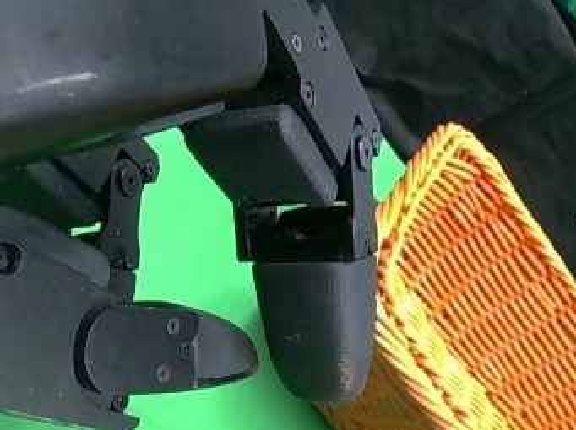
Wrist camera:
Looking through the camera, the point at (309, 410) is about 320 millimetres away.
Looking through the camera, the point at (36, 393) is about 91 millimetres away.
Looking through the camera, the point at (357, 125) is about 131 millimetres away.
Looking through the camera, the point at (318, 387) is about 137 millimetres away.
Looking through the camera, the point at (399, 24) is about 802 millimetres away.
